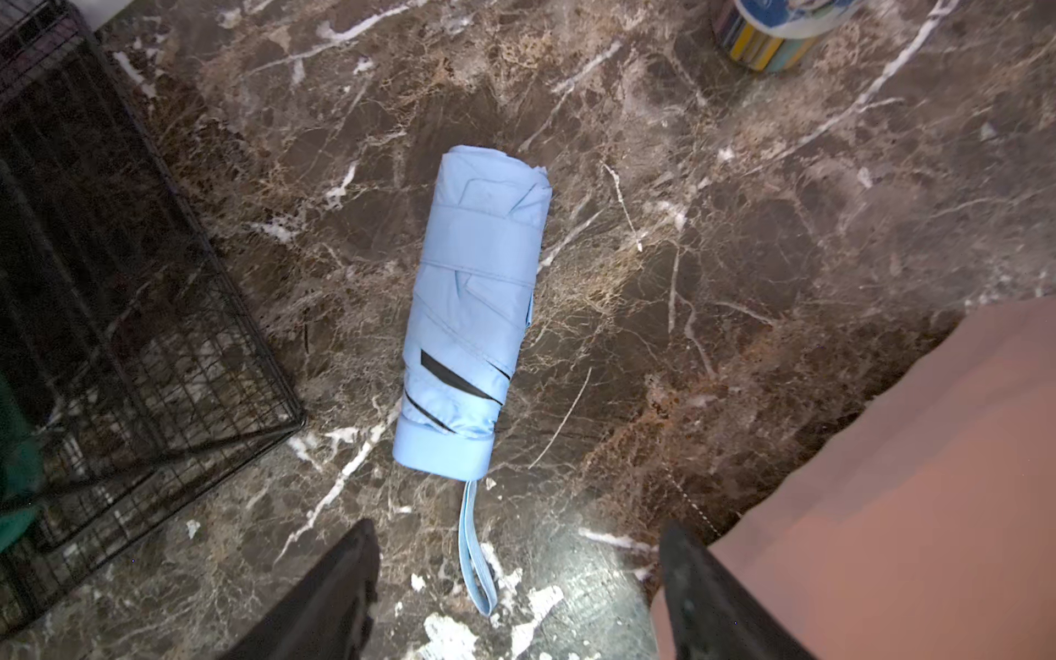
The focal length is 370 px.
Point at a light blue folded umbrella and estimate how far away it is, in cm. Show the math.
Pixel: (473, 308)
Opposite edges: (404, 371), (509, 385)
Span in pixels = sqrt((509 - 404)**2 + (385 - 371)**2) = 106 px
Real span ~ 5.4 cm
Distance = focal length * real span / span in pixels = 370 * 5.4 / 106 = 18.8 cm
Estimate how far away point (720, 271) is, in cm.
21.2
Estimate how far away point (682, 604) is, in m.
0.08
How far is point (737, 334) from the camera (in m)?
0.21
